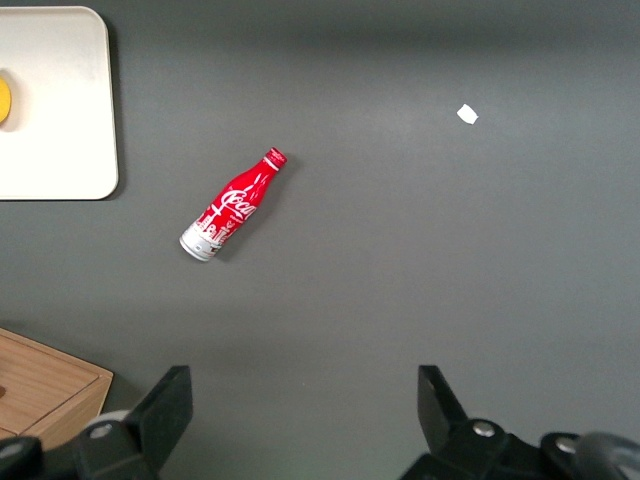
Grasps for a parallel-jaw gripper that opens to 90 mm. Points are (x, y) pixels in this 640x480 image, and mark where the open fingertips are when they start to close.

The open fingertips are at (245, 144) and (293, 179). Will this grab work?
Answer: No

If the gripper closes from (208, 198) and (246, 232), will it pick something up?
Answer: Yes

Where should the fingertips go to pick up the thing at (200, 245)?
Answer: [[218, 186], [256, 221]]

